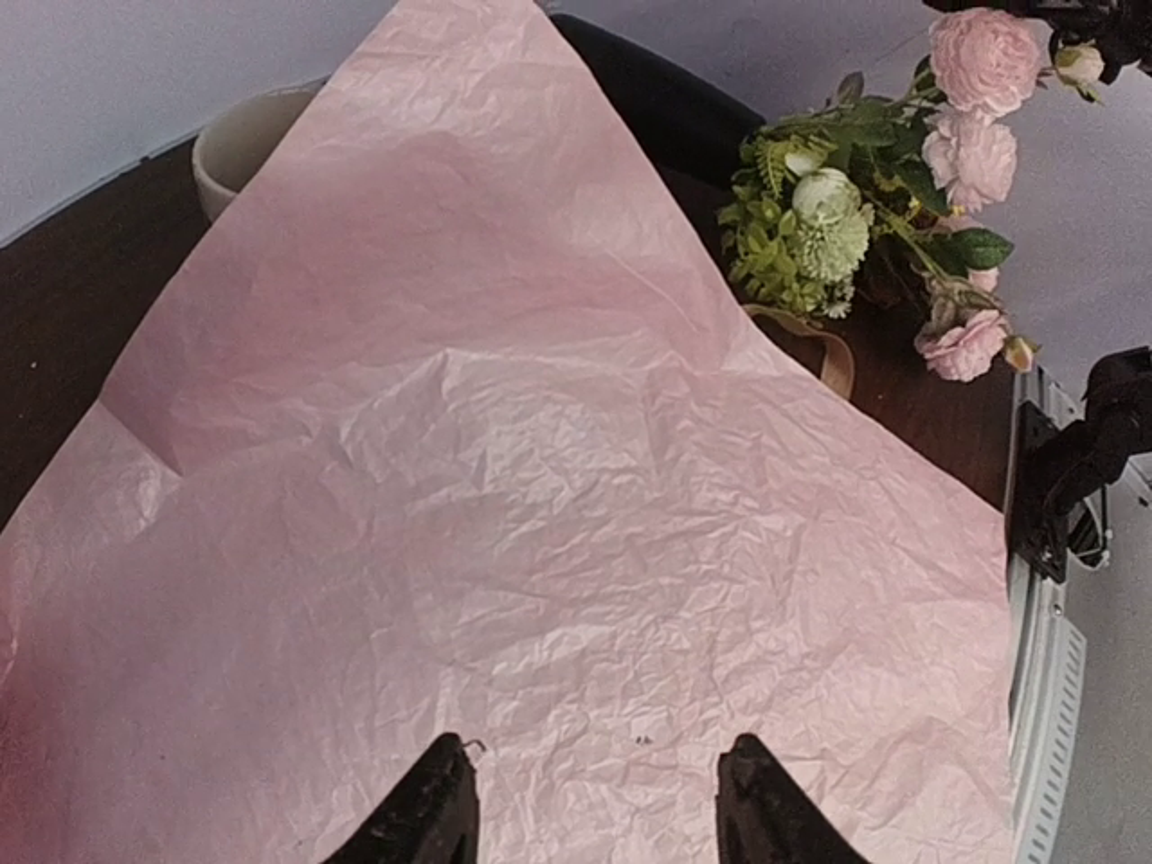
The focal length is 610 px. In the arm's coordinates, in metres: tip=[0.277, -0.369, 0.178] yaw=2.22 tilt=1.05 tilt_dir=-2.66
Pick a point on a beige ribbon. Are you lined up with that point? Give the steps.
Beige ribbon: at (837, 369)
Going straight down, the gripper lands at: (489, 791)
Offset right in the image ≈ 0.232 m
Offset up in the image ≈ 0.284 m
Image right, in the arm's axes = (cos(yaw), sin(yaw)) = (cos(2.22), sin(2.22)) = (-0.605, 0.797)
Image up, in the arm's axes = (-sin(yaw), cos(yaw)) = (-0.797, -0.605)
Move = offset right * image right + offset up * image up = 0.232 * (-0.605, 0.797) + 0.284 * (-0.797, -0.605) = (-0.367, 0.013) m
Goal = tip + move = (0.277, -0.369) + (-0.367, 0.013) = (-0.090, -0.356) m
Distance to move = sqrt((-0.367)^2 + 0.013^2) = 0.367 m
Lined up (within 0.02 m)? 0.367 >= 0.02, so no
